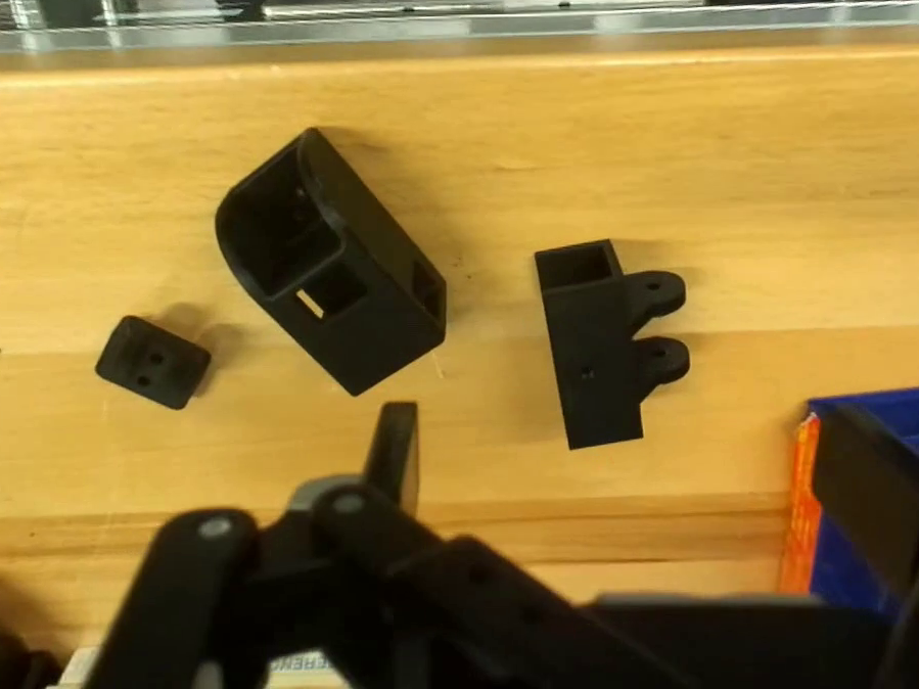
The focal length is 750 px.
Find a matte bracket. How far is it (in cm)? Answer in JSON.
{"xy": [591, 348], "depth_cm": 29.2}
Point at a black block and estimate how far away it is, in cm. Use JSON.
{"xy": [153, 365], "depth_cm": 31.0}
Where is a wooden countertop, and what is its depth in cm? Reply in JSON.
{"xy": [895, 198], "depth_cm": 29.6}
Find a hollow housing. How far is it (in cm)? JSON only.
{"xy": [379, 306], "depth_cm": 26.2}
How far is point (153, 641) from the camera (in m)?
0.086
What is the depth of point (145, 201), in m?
0.287
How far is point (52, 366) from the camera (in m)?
0.326
